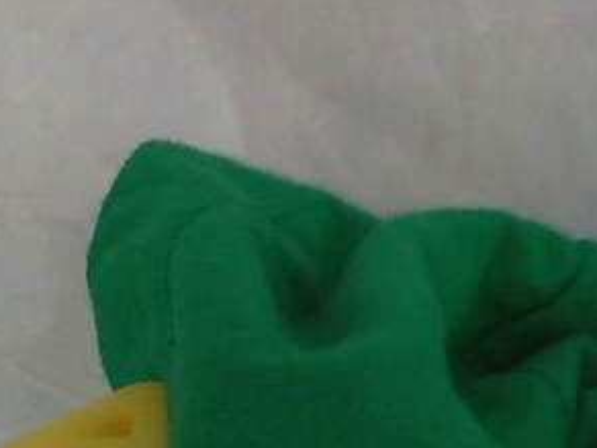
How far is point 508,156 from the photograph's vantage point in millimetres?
219

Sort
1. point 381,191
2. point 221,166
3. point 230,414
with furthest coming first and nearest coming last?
point 381,191 → point 221,166 → point 230,414

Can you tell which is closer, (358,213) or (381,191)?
(358,213)

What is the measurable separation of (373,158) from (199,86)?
0.158 feet

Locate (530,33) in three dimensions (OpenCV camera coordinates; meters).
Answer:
(0.062, -0.051, 0.222)

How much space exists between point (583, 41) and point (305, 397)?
0.18 metres

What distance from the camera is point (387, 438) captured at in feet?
0.24

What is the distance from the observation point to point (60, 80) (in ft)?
0.63

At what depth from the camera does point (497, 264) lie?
0.20 metres

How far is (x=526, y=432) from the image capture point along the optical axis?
186mm

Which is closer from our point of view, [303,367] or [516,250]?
[303,367]

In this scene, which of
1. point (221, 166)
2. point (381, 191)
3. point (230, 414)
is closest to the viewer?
point (230, 414)

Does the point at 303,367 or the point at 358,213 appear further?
the point at 358,213

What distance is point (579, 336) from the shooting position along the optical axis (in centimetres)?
20.7

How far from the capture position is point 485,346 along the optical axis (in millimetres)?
207

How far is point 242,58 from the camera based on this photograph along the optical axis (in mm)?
203

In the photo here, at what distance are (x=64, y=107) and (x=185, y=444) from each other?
13.5 centimetres

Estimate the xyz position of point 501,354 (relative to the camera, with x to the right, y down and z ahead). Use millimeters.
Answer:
(48, 31, 207)

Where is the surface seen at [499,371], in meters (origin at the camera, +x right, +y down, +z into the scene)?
(0.047, 0.034, 0.205)

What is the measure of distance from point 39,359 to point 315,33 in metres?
0.11

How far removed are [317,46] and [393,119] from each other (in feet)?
0.09

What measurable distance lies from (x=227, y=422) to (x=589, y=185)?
6.77 inches

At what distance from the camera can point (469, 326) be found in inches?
8.00
